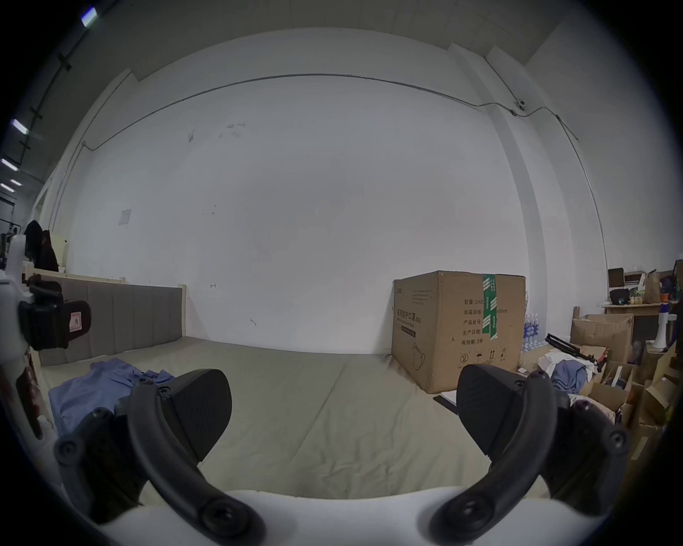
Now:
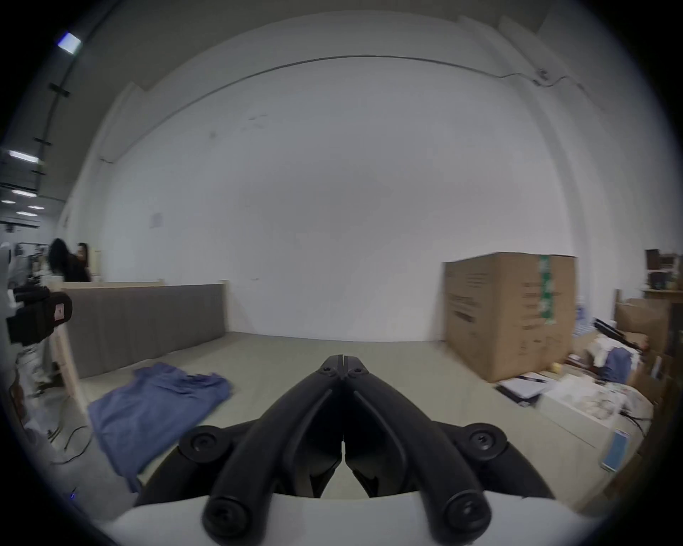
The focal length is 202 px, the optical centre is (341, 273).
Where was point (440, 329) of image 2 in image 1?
[388, 343]
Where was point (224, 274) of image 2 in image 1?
[183, 278]
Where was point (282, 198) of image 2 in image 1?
[244, 208]
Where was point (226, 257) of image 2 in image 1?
[186, 261]
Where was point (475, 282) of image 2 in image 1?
[418, 299]
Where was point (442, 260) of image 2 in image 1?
[394, 278]
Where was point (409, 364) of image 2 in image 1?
[352, 374]
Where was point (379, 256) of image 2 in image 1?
[331, 270]
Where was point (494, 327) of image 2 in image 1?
[434, 341]
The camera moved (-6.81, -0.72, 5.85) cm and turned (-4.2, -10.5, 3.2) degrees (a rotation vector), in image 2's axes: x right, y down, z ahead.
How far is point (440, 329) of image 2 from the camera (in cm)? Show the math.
Match in image 1: (388, 343)
Lens distortion: too large to triangulate
Depth ~ 119.5 cm
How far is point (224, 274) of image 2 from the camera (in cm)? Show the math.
Match in image 1: (183, 278)
Lens distortion: too large to triangulate
Depth ~ 140.3 cm
